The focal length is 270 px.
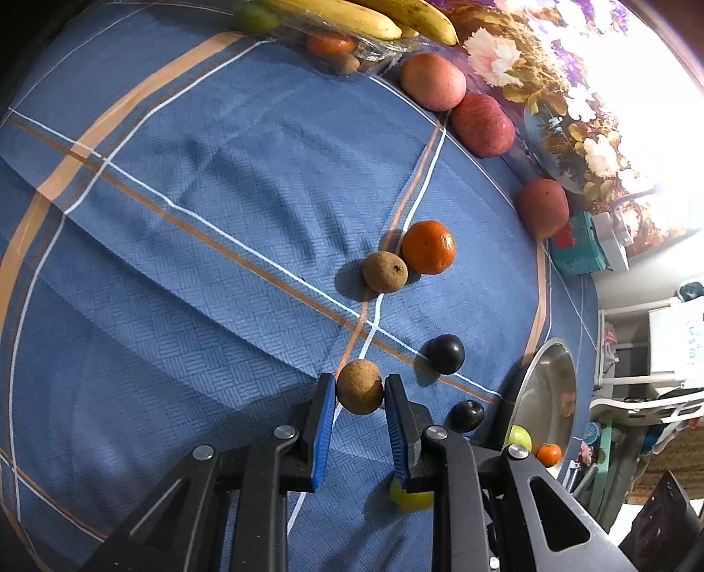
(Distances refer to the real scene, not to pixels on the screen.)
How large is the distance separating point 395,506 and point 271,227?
203 mm

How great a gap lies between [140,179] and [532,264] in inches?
14.88

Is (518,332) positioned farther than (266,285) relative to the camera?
Yes

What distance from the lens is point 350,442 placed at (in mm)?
148

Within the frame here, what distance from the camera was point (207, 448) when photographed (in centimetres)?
6.6

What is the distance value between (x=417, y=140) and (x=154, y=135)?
21.1 centimetres

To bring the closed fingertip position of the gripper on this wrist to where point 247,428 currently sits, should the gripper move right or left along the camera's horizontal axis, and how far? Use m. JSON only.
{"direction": "left", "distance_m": 0.056}

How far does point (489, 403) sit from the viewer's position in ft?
0.695

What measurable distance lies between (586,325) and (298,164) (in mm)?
590

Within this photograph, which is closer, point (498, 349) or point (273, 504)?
point (273, 504)

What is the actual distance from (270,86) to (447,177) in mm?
171

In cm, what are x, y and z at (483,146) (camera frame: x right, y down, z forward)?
(13.9, -17.8, 23.2)

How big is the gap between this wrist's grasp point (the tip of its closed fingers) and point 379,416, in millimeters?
45

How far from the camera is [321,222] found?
6.06 inches

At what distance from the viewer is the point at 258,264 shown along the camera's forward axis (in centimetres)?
13.4

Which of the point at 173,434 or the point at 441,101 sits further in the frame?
the point at 441,101

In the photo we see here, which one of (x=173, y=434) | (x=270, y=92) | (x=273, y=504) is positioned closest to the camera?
(x=273, y=504)

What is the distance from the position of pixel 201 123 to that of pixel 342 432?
0.692 feet

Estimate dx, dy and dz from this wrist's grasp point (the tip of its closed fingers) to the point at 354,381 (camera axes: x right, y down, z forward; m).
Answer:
(-0.001, -0.002, -0.012)

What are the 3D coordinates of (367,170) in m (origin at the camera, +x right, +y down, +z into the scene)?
(0.008, -0.099, 0.174)

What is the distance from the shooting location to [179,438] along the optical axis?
10.3 cm

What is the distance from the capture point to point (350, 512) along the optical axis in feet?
0.460

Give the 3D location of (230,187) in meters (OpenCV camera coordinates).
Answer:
(-0.071, -0.069, 0.129)

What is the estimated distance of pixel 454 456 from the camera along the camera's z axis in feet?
0.216

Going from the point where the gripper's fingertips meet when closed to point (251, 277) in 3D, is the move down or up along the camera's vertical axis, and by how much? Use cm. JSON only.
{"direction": "up", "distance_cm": 5.1}

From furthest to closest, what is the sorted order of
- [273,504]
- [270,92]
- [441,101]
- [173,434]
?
[441,101]
[270,92]
[173,434]
[273,504]

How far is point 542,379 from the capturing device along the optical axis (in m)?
0.273
